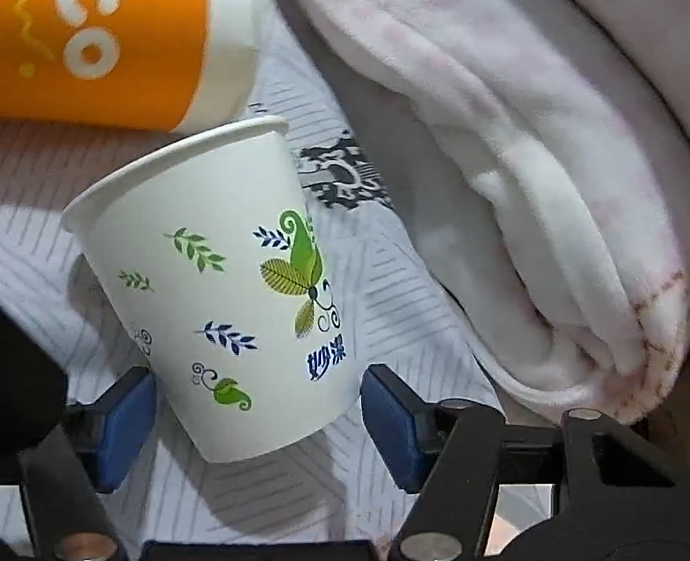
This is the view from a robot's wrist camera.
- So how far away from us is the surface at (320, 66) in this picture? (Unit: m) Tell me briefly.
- The estimated depth of the surface at (320, 66) from the camera is 0.291 metres.
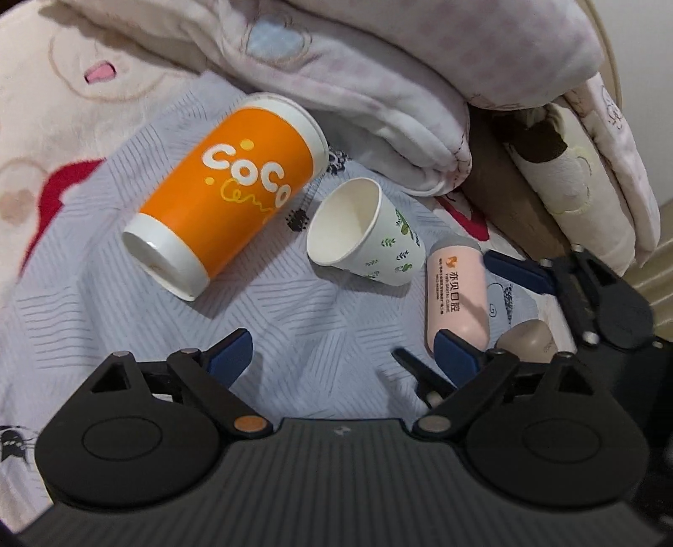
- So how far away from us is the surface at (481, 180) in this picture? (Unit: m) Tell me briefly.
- The estimated depth of the surface at (481, 180) from the camera is 0.459 metres.
